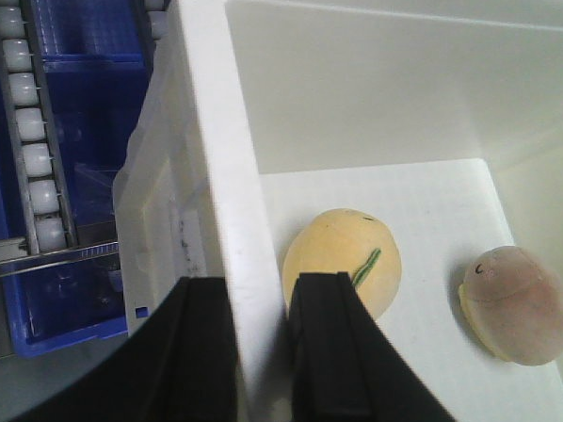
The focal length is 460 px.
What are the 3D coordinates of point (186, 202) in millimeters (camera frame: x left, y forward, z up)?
(32, 157, 3)

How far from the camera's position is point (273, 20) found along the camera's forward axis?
0.17 meters

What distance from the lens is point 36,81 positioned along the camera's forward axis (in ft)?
1.41

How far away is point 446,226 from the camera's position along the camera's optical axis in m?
0.43

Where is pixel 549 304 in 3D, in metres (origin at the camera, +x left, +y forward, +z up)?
(-0.188, 0.340, -0.066)

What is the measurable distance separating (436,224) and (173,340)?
15.00 inches

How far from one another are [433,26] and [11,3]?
427 millimetres

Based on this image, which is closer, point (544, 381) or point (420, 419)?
point (420, 419)

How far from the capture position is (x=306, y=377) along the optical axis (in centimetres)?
7.9

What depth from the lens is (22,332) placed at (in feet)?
2.48

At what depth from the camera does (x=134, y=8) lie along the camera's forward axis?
1.532 feet

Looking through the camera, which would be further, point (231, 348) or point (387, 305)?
point (387, 305)

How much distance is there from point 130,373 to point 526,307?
1.107 feet

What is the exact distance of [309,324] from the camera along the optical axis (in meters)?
0.09

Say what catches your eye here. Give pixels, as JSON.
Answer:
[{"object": "blue bin", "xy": [96, 96]}]

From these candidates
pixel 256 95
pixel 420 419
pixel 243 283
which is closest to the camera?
pixel 420 419

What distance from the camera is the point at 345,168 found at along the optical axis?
1.327 ft

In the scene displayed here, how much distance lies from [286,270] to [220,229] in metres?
0.19
